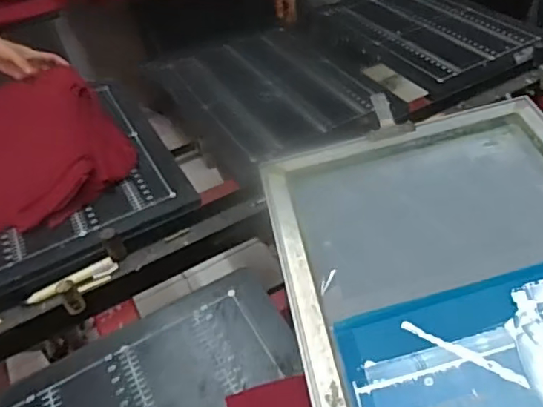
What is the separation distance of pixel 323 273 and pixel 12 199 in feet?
2.019

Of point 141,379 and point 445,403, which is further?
point 141,379

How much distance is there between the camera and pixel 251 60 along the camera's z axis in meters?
1.416

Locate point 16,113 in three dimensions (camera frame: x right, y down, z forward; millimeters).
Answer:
(-487, -182, 1164)

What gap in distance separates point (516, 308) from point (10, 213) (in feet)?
2.821

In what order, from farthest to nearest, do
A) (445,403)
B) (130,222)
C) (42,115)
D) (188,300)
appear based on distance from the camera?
(42,115), (130,222), (188,300), (445,403)

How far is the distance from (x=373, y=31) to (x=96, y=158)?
737 mm

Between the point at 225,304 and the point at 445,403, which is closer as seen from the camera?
the point at 445,403

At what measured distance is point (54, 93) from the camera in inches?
46.36

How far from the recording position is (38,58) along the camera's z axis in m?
1.264

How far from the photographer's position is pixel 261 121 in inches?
48.22

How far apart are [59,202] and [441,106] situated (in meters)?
0.751

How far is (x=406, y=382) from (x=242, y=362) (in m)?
0.234

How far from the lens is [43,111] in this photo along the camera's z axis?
1146 millimetres

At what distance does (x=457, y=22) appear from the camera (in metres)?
1.343

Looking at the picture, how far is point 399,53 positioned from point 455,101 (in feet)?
0.761

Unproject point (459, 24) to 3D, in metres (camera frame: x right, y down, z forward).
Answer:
(0.484, -0.460, 1.338)

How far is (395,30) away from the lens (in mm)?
1361

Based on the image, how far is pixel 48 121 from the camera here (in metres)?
1.127

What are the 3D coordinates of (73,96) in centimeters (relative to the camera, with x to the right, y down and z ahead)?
(-38.9, -21.9, 117.8)

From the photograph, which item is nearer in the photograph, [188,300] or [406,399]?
[406,399]

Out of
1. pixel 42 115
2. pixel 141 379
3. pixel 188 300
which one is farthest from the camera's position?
pixel 42 115

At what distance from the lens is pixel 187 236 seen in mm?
945
